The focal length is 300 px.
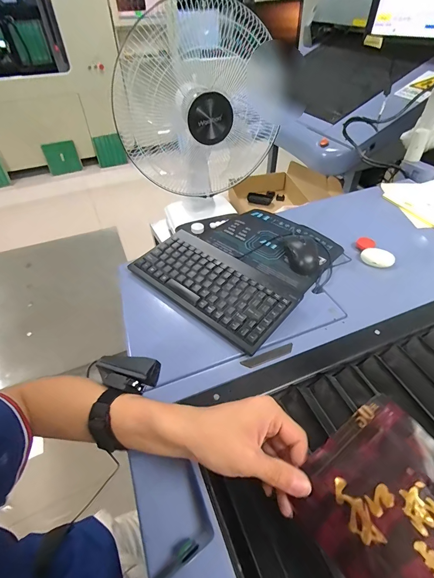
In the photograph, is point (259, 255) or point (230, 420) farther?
point (259, 255)

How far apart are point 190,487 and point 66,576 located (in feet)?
0.713

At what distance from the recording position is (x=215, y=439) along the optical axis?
0.866 feet

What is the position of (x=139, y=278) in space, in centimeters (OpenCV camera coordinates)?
(-14.2, -2.0, 54.7)

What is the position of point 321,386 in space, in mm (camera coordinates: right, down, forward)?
(149, 139, 423)

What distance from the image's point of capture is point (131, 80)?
29.75 inches

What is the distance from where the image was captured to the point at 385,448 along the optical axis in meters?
0.230

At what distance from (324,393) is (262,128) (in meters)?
0.849

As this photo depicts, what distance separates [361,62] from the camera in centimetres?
147.0

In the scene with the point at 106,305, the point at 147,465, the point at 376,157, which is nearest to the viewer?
the point at 147,465

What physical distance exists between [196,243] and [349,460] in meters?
0.442

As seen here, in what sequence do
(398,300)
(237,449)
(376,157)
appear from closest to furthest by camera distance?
(237,449) → (398,300) → (376,157)

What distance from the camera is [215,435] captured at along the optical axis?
26.6 cm

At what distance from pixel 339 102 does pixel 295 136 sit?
329mm

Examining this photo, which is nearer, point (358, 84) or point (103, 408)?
point (103, 408)

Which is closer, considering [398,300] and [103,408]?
[103,408]

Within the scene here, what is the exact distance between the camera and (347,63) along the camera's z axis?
1484 mm

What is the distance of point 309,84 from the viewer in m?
1.526

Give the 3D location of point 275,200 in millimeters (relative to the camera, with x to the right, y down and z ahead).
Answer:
(254, -387, 1300)

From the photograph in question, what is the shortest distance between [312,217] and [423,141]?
16.14 inches

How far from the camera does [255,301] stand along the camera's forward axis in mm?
492

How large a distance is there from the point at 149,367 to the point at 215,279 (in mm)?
230

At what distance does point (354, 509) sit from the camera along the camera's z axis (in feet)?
0.752
